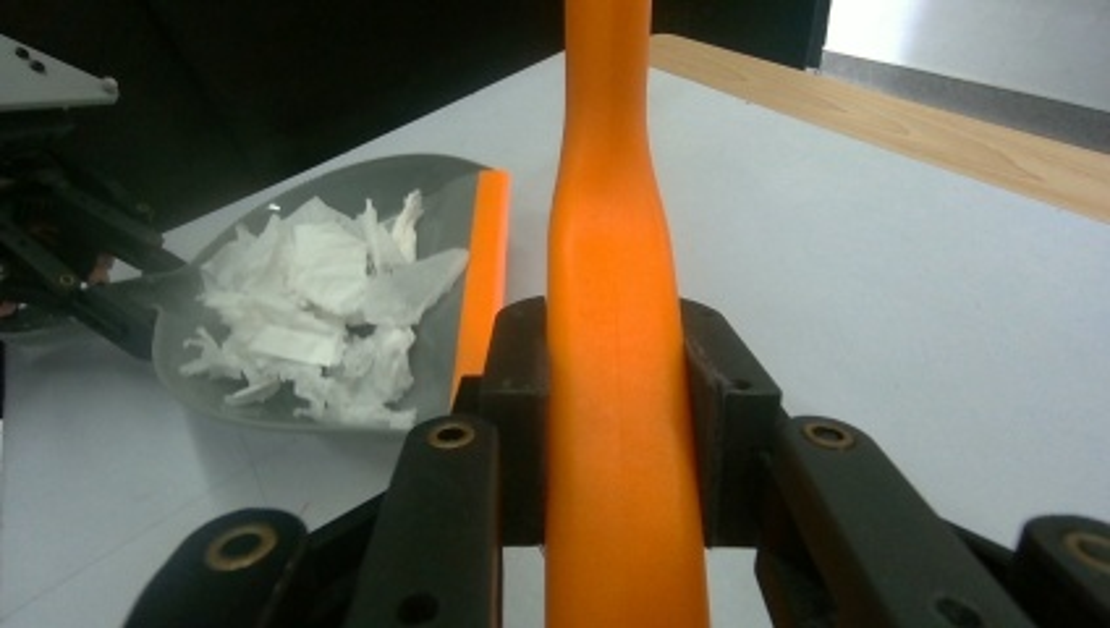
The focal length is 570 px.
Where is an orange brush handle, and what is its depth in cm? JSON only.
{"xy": [626, 556], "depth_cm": 7.4}
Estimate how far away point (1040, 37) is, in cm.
133.2
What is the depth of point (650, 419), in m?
0.082
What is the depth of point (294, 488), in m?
0.246
